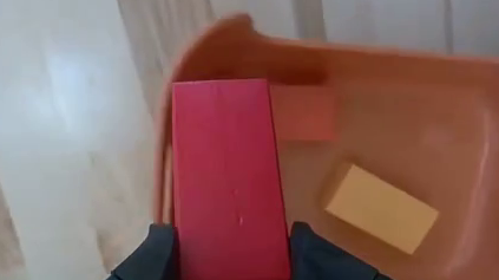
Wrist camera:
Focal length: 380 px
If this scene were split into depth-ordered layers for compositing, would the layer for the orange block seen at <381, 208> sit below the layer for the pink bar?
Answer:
yes
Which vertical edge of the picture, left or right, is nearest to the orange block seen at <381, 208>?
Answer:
right
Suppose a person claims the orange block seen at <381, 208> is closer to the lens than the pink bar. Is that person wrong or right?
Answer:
wrong
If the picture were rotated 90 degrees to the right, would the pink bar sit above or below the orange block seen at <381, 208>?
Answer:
above
